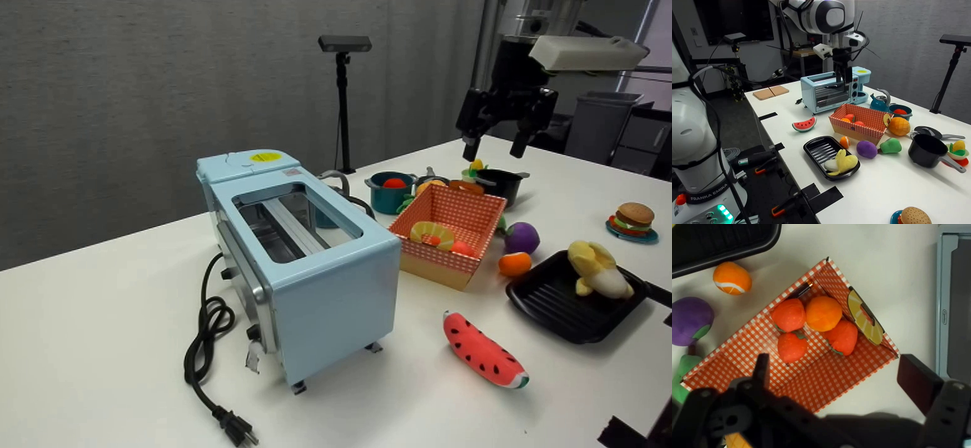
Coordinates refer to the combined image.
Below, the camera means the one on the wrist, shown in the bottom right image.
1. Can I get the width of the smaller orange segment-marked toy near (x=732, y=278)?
About 5.6 cm across.
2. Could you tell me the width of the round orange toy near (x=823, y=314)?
Just about 5.5 cm.
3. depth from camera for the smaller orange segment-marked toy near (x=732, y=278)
Looks like 33.8 cm.
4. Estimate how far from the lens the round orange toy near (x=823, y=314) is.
Approximately 36.3 cm.
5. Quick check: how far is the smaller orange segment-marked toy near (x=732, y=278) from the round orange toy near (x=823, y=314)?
Around 14.3 cm.
